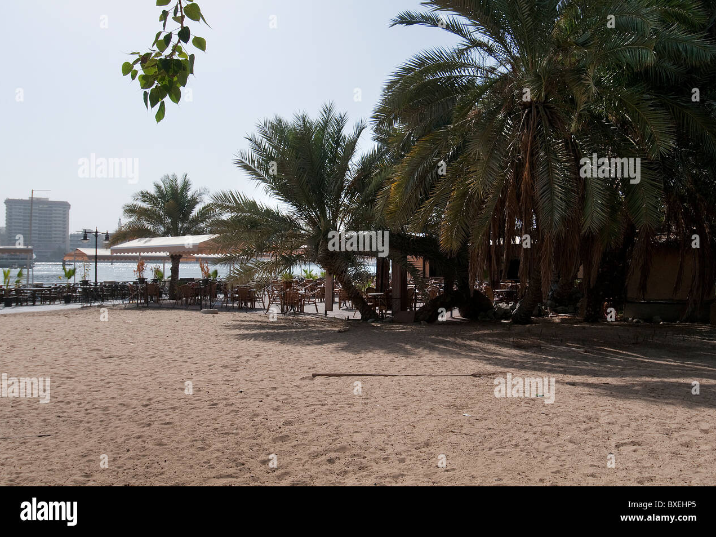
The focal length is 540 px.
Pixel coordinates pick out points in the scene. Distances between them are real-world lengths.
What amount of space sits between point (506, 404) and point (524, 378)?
1.30 meters

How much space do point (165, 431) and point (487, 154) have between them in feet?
22.3

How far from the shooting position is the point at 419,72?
33.9ft

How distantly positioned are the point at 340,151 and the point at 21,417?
10.3 meters

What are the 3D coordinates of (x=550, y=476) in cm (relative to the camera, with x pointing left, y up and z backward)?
(-134, -145, -379)

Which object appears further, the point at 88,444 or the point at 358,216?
the point at 358,216

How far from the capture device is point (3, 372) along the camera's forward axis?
7526 millimetres

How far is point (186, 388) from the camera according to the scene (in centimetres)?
656

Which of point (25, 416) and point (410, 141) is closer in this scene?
point (25, 416)

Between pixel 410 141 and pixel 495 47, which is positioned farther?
pixel 410 141

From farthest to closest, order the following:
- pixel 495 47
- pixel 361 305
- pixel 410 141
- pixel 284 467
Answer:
pixel 361 305 → pixel 410 141 → pixel 495 47 → pixel 284 467

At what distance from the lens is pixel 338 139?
14.2 m

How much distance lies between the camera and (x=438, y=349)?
9765 mm

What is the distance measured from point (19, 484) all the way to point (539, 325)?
11.6 meters

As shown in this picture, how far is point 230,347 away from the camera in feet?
33.1

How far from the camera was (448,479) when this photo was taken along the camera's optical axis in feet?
12.3

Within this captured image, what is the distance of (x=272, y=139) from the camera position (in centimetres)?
1385

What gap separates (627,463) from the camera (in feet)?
13.1

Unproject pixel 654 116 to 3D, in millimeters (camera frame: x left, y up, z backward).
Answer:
(-4606, 2351, -8443)

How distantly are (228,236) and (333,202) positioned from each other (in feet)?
9.36

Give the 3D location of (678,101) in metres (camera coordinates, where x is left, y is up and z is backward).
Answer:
(-5.84, 3.04, -9.91)

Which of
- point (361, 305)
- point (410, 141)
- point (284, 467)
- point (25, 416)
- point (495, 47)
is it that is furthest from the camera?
point (361, 305)

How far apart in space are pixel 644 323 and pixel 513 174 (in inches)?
277
